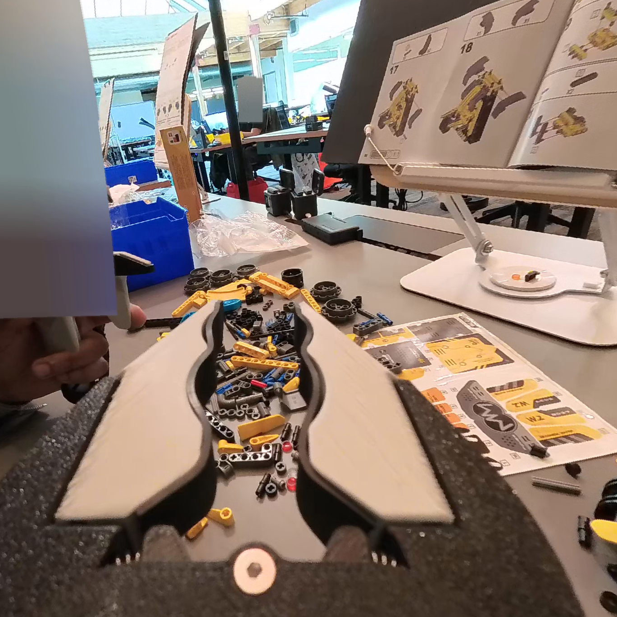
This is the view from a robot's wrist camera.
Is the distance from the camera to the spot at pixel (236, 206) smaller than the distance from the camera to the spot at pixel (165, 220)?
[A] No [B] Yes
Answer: A
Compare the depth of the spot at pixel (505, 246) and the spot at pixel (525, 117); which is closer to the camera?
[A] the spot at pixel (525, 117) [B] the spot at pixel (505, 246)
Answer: A
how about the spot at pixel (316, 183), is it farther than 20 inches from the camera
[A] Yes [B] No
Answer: A
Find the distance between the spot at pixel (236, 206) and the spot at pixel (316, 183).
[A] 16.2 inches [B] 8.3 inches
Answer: A
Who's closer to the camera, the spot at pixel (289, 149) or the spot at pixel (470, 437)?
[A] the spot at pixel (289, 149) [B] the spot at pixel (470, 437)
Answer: B
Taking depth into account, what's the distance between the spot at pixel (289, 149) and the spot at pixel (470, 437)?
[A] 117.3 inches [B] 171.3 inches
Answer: A
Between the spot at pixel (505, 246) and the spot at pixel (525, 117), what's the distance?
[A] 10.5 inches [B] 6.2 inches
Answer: A
